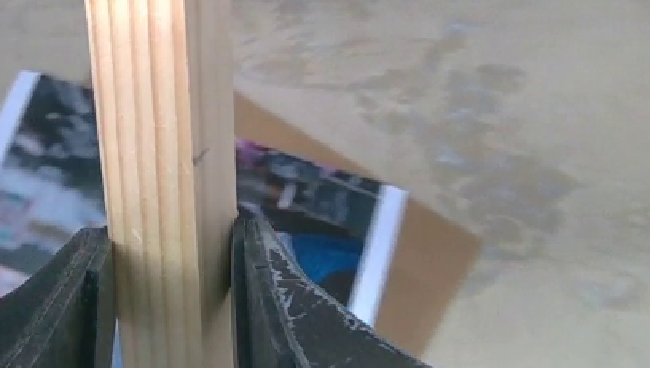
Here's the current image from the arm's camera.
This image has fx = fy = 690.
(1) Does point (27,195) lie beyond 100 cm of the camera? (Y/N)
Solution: N
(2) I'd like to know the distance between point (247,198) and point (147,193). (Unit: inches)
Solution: 14.2 in
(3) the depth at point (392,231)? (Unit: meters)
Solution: 0.496 m
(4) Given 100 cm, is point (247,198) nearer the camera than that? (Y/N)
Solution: Y
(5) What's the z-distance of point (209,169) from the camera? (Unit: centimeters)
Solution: 12.9 cm
